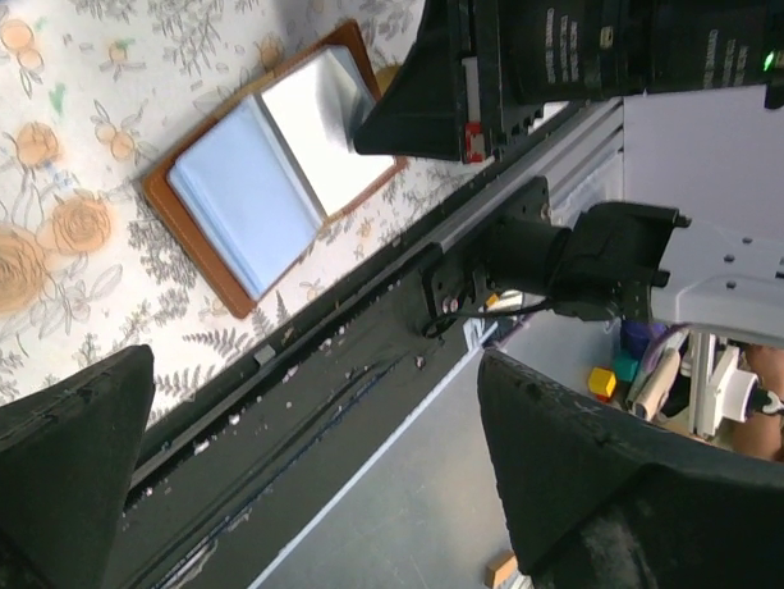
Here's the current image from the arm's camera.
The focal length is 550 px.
Distance from the claw tips to the brown cover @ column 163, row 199 is estimated at 160 mm.
